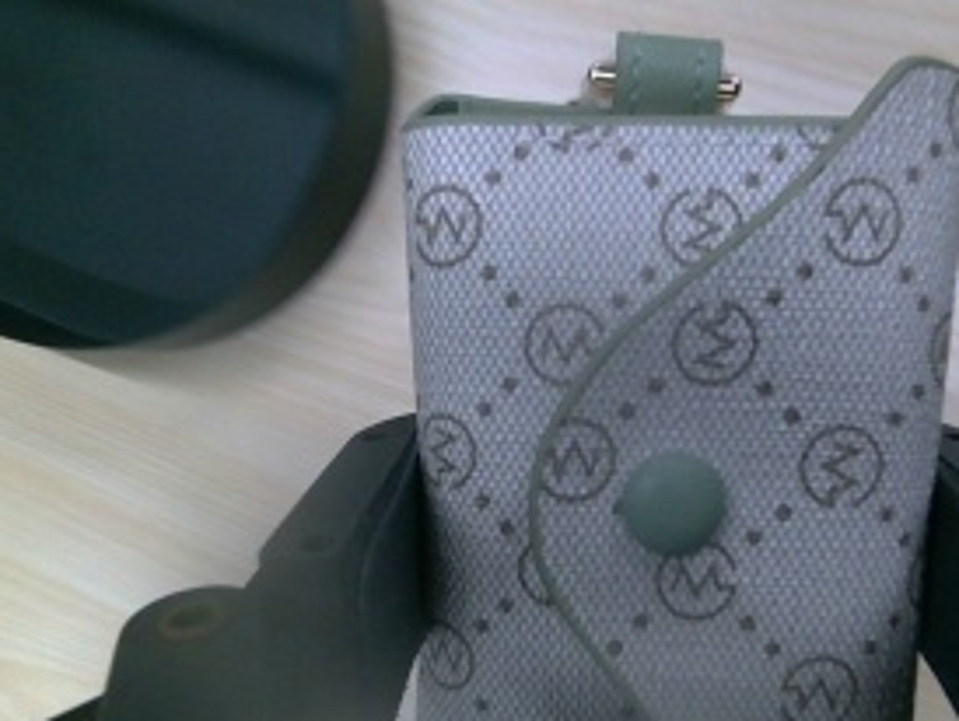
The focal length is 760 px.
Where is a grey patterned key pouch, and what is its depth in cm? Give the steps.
Location: (684, 260)
Edges: (421, 437), (936, 437)
Size in pixels = 936 - 421 = 515 px
Physical size ~ 5.3 cm
Depth = focal length * physical size / size in pixels = 760 * 5.3 / 515 = 7.8 cm
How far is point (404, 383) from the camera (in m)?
0.21
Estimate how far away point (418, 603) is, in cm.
8.3
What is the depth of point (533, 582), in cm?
7.9
